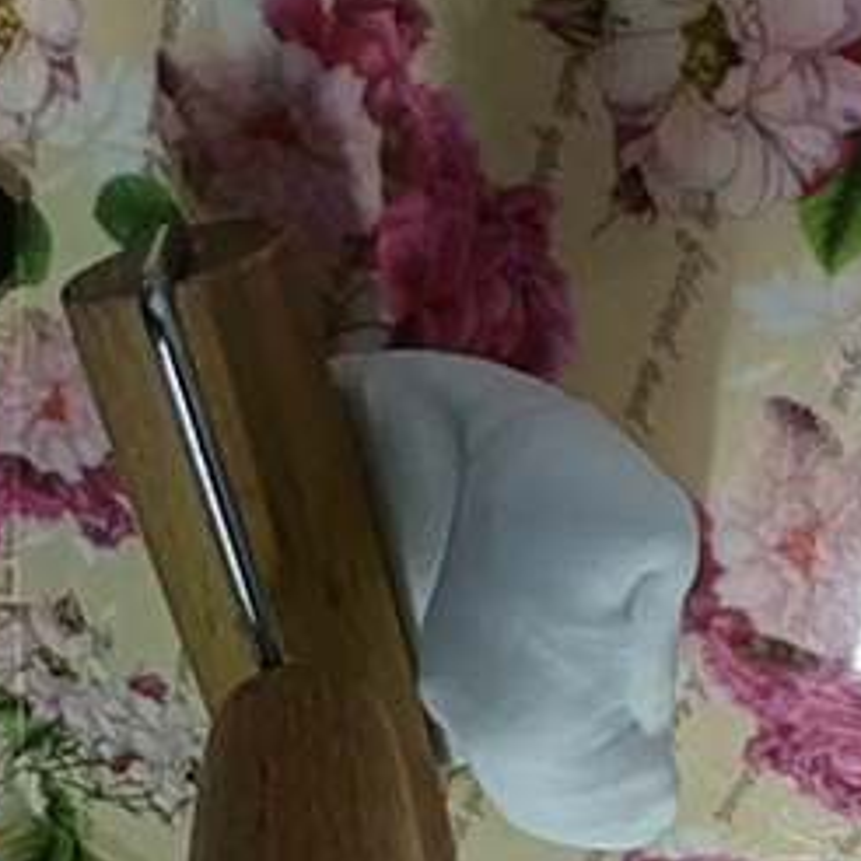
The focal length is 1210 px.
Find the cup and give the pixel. This photo doesn't show any cup.
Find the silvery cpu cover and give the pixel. I can't see the silvery cpu cover here.
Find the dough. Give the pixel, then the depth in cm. x=519, y=603, 13.9 centimeters
